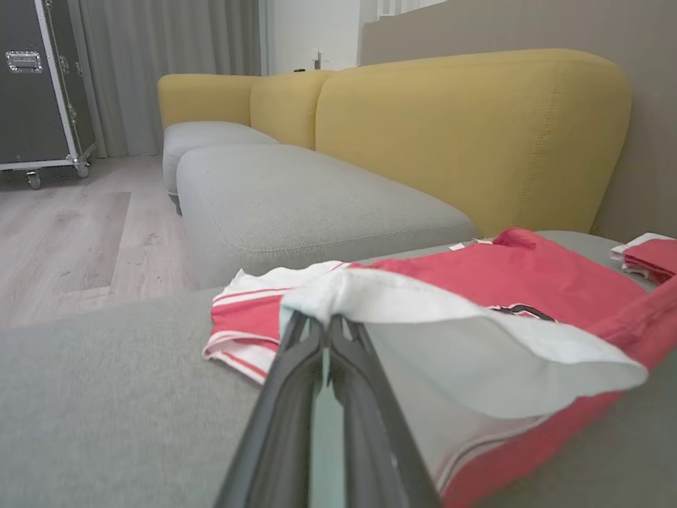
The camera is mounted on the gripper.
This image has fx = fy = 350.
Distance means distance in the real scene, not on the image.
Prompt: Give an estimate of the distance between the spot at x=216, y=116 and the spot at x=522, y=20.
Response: Best guess: 6.8ft.

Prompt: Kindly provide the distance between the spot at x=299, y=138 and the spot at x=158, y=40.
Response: ~7.1ft

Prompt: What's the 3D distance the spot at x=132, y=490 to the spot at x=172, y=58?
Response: Straight line: 11.9ft.

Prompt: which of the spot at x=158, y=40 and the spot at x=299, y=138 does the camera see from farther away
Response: The spot at x=158, y=40 lies farther out.

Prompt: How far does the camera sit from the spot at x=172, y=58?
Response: Looks like 9.8ft.

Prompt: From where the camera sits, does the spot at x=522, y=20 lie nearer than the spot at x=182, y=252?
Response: Yes.

